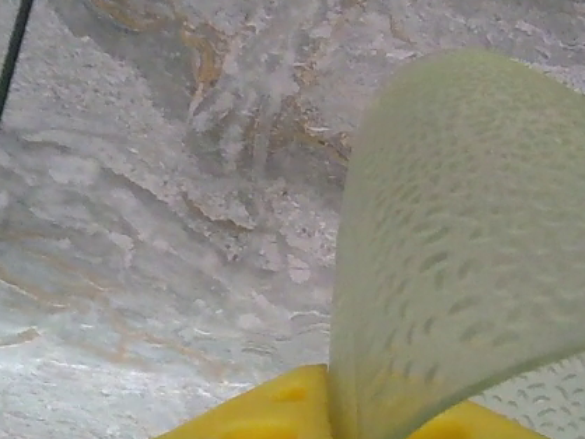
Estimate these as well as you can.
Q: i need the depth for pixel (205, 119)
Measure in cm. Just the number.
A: 28.0
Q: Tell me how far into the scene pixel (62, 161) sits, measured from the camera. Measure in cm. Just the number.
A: 27.9
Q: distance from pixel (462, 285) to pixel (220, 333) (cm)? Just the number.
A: 24.8
